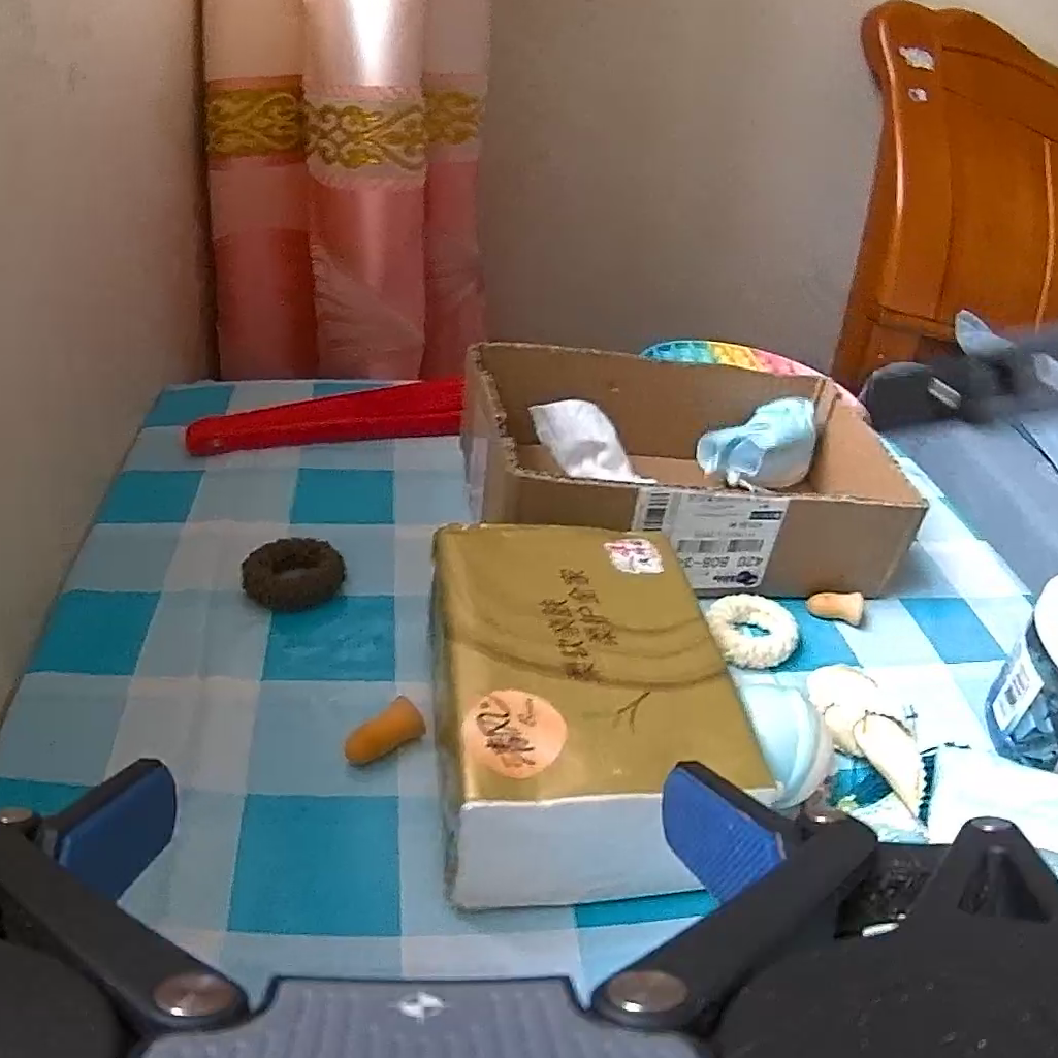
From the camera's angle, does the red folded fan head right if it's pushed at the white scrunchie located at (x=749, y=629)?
Yes
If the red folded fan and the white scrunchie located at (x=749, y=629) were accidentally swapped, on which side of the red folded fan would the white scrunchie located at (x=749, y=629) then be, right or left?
Left
